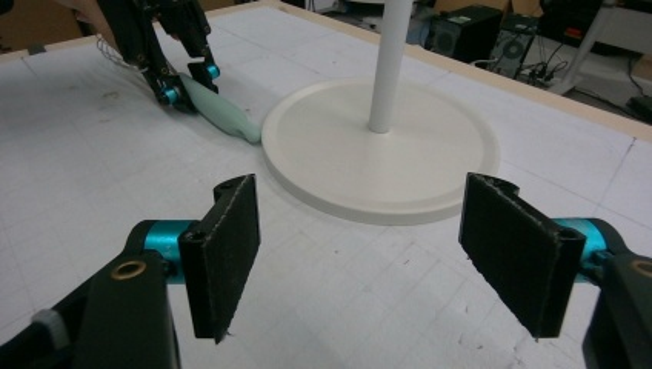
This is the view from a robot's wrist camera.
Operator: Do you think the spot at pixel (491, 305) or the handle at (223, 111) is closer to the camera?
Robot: The spot at pixel (491, 305) is in front.
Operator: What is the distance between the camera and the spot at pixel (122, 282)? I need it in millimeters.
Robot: Its depth is about 60 millimeters.
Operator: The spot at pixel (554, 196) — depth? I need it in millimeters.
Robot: 260 millimeters.
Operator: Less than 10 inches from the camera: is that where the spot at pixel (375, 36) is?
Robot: No
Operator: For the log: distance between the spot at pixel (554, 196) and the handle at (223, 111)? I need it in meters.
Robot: Approximately 0.287 meters.
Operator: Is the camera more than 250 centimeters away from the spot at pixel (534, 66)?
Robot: No
